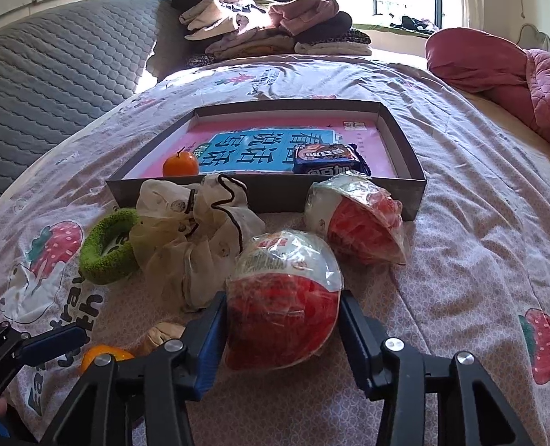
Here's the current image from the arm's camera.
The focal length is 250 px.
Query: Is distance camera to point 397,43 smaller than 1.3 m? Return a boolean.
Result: false
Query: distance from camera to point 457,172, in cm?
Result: 22.0 cm
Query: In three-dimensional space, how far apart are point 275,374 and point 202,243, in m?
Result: 0.083 m
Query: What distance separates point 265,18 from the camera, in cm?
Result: 104.7 cm
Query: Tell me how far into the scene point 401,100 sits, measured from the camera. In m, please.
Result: 0.410 m
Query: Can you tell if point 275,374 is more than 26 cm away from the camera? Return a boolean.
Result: false
